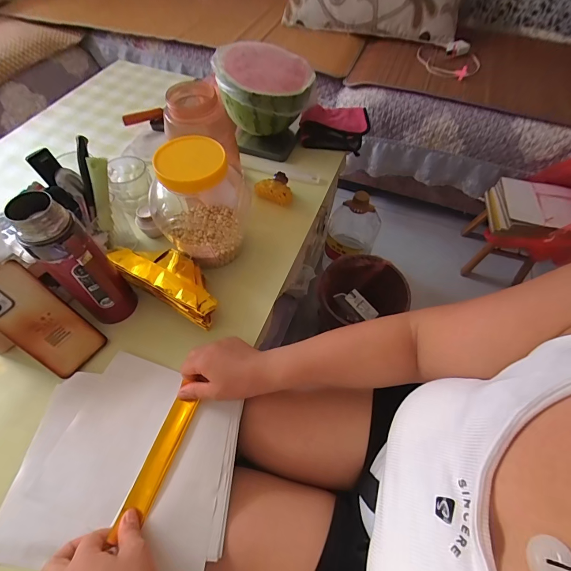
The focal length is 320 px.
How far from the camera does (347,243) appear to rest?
1155 mm

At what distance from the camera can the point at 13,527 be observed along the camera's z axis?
356mm

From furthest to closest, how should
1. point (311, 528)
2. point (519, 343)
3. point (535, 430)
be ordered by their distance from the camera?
point (311, 528) → point (519, 343) → point (535, 430)

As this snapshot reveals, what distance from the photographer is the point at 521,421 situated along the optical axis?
0.724ft

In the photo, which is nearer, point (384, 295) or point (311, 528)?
point (311, 528)

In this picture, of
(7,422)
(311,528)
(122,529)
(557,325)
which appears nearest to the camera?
(557,325)

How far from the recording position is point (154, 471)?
385mm

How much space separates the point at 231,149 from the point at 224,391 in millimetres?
407

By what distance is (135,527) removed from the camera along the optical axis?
1.105 ft

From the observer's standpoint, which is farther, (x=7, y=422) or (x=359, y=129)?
(x=359, y=129)

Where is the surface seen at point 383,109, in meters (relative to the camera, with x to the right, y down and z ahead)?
(0.313, -0.560, 1.007)

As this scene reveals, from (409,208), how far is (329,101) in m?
0.53

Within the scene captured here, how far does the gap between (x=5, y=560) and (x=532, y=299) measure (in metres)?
0.59

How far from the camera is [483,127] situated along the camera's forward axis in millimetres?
976

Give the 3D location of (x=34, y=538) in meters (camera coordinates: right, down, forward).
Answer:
(-0.278, 0.279, 0.350)

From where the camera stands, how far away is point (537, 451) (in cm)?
20.8

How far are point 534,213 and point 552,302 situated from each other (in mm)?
933

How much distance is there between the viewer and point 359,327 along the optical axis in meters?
0.42

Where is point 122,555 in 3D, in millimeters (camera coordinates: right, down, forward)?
(-154, 254, 298)

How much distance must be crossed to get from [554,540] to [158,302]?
0.51 meters

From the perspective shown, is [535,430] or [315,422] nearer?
[535,430]

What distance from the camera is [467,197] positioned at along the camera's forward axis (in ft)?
3.86

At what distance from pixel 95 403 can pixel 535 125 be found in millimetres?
1294
